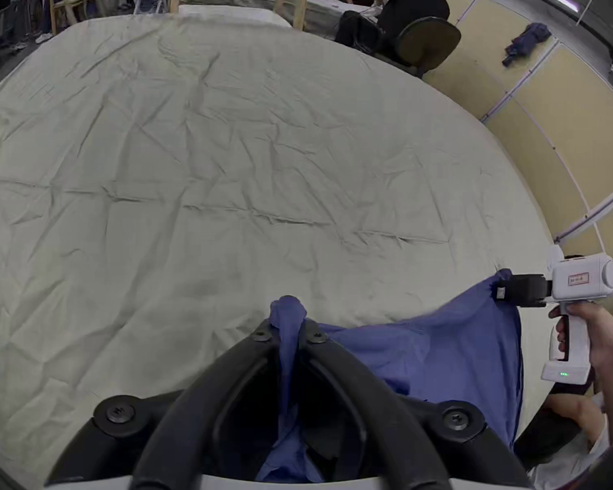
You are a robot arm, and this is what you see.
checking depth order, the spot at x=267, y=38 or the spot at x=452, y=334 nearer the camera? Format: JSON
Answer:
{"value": "spot at x=452, y=334"}
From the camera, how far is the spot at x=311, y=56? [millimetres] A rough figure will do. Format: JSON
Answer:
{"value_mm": 441}
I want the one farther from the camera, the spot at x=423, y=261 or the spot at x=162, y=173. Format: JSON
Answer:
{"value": "spot at x=423, y=261"}
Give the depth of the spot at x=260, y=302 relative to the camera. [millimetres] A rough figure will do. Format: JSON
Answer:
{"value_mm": 196}
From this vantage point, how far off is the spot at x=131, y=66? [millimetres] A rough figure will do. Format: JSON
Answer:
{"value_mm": 243}
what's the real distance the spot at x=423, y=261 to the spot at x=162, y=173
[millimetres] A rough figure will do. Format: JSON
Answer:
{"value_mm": 332}
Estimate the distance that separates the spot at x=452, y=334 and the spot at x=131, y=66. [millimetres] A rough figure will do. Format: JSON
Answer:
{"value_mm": 642}
